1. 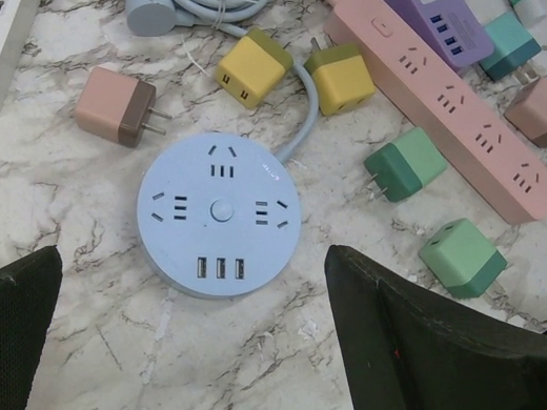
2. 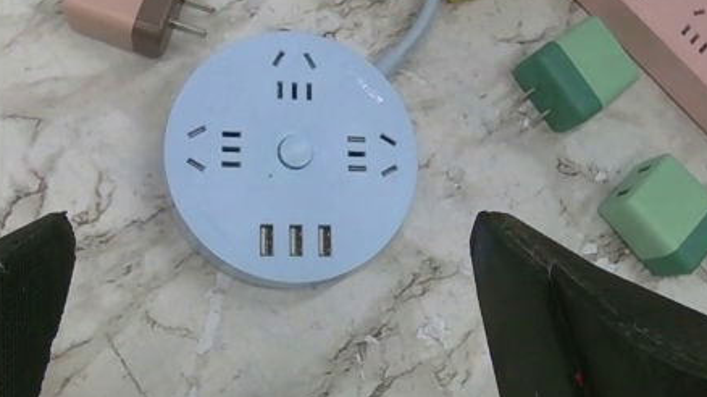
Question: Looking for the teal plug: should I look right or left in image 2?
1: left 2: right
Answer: 2

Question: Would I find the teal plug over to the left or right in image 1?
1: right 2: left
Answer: 1

